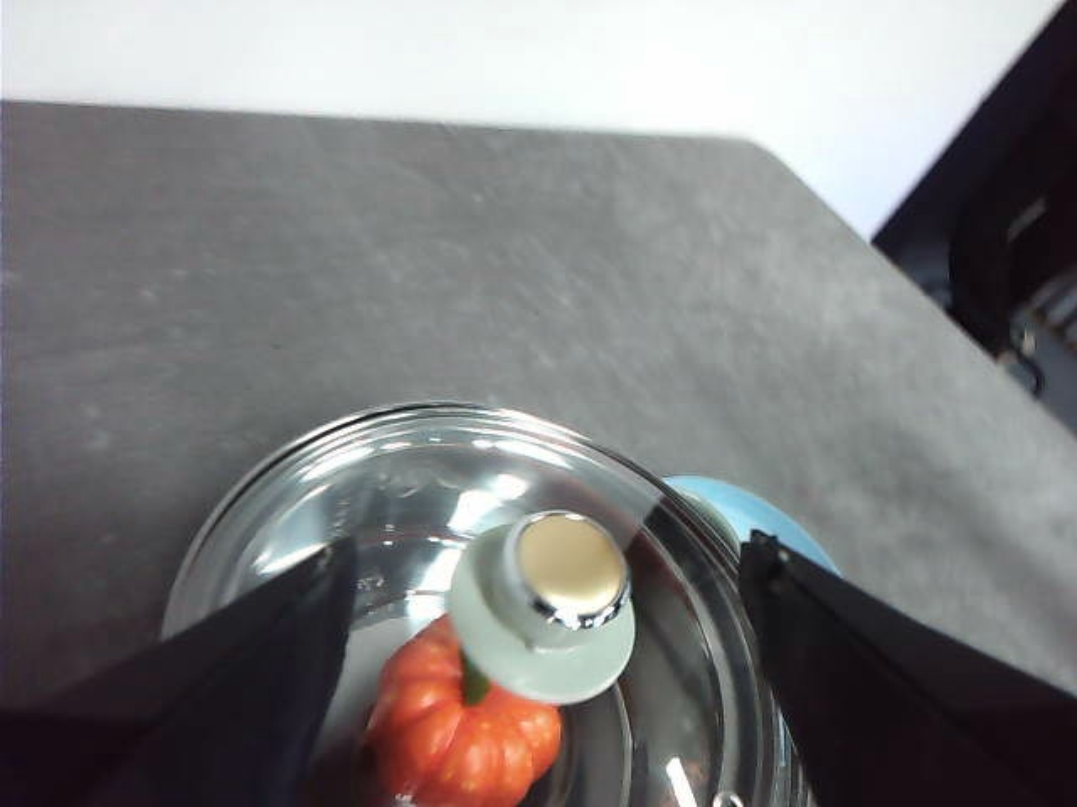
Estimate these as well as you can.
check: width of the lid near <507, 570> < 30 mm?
no
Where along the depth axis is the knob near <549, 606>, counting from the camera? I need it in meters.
approximately 0.241 m
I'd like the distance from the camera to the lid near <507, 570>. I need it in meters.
approximately 0.247 m
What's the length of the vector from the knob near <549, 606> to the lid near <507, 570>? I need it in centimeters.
approximately 1.8 cm
